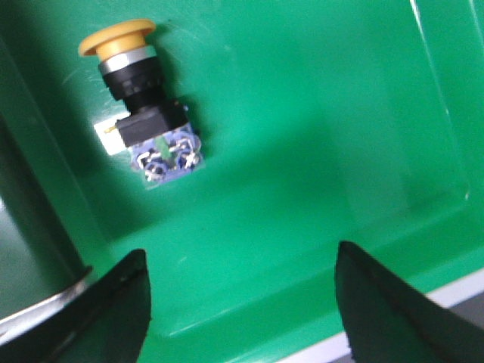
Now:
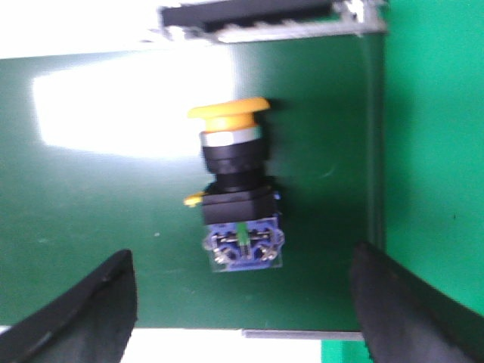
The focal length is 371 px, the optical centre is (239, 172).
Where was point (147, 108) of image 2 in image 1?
out of view
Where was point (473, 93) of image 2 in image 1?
out of view
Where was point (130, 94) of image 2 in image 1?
out of view
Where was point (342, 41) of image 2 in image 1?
out of view
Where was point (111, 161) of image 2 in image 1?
out of view
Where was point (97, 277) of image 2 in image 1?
on the gripper
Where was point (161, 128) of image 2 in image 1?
out of view
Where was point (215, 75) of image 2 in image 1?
out of view
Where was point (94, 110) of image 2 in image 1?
out of view
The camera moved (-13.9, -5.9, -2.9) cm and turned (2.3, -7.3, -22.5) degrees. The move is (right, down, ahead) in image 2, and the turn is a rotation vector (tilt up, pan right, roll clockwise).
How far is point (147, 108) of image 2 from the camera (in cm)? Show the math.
In image 1: out of view, so can't triangulate
Depth: about 19.0 cm
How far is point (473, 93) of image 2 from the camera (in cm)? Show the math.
In image 1: out of view, so can't triangulate
Depth: about 23.9 cm
